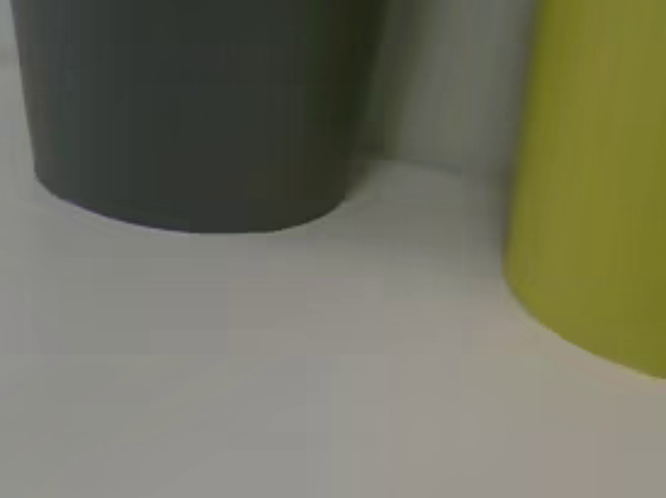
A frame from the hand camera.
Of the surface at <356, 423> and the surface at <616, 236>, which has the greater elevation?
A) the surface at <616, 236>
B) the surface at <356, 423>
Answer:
A) the surface at <616, 236>
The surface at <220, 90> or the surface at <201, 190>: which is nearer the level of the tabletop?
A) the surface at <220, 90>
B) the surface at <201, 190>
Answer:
B) the surface at <201, 190>
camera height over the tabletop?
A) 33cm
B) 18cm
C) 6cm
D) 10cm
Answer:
B) 18cm
